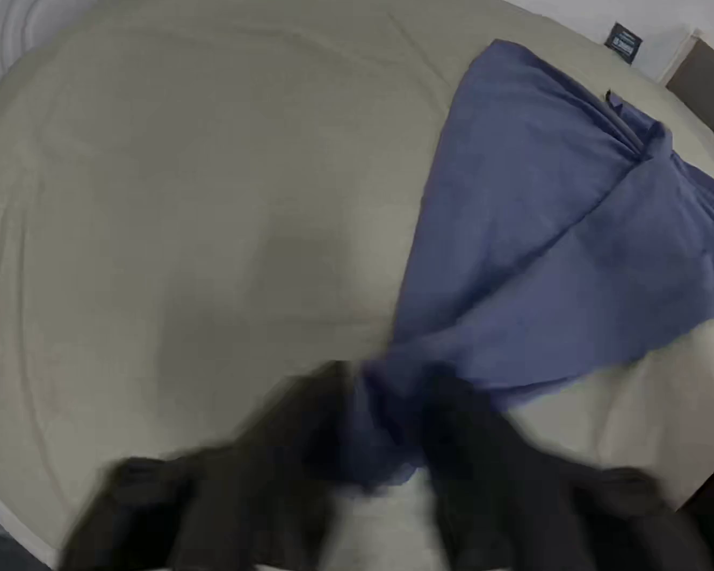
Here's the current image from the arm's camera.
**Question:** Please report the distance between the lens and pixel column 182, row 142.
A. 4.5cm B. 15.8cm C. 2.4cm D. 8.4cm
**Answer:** B.

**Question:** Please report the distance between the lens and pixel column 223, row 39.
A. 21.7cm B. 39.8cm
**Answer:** A.

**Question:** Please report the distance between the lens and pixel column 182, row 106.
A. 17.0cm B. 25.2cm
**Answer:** A.

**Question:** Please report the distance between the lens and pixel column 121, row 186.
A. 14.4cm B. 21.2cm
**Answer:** A.

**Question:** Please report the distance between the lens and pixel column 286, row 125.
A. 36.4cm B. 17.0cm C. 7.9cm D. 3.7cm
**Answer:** B.

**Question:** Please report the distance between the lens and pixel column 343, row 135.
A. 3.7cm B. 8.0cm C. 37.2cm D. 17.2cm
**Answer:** D.

